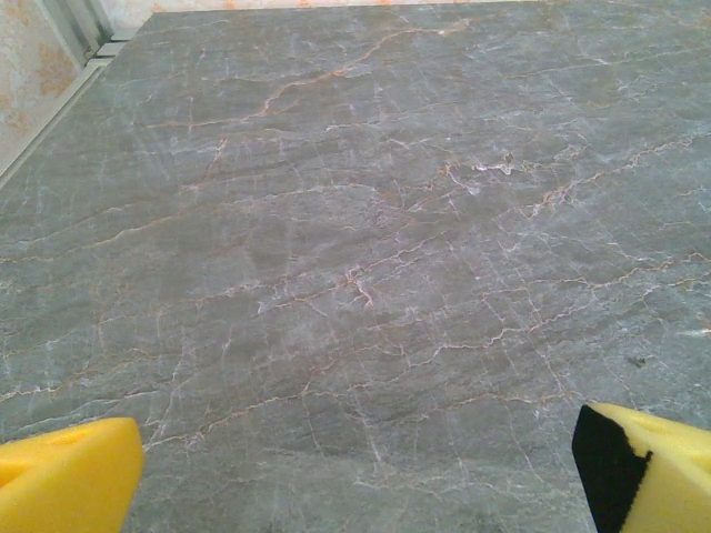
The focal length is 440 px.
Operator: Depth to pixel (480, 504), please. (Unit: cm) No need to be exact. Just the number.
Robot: 14
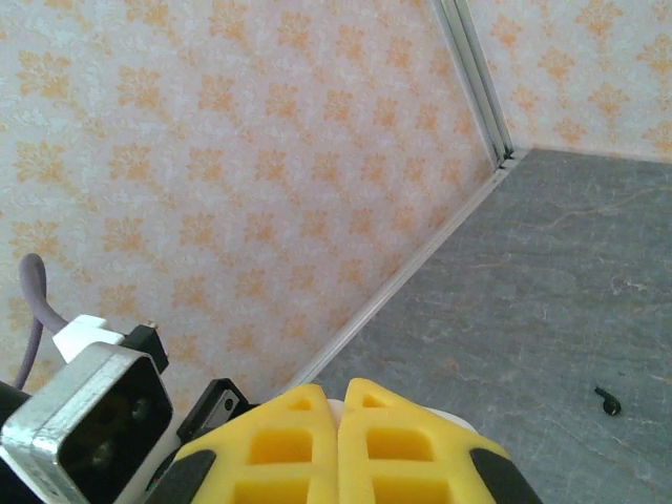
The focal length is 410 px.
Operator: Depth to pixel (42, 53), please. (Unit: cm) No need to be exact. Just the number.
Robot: 44
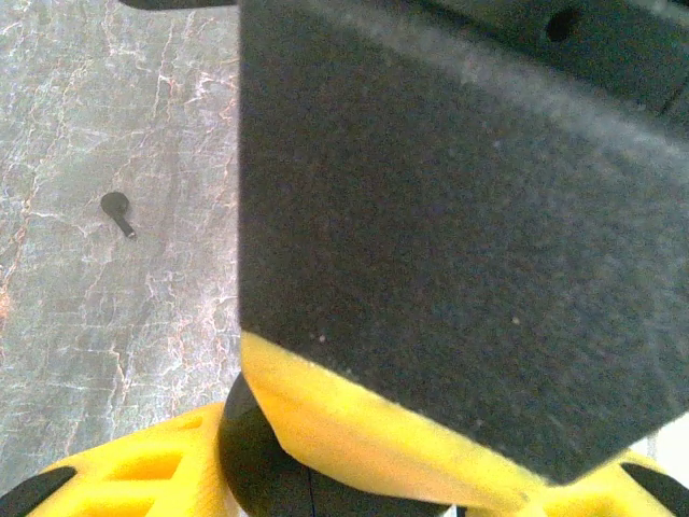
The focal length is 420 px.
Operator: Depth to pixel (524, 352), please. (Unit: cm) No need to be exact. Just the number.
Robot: 4
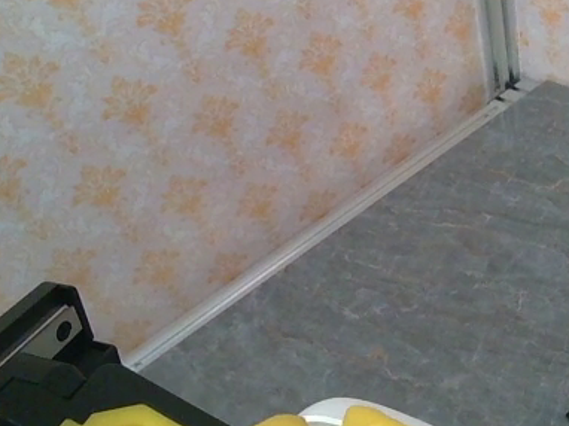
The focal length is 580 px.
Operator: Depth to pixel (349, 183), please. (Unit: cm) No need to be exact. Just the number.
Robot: 78
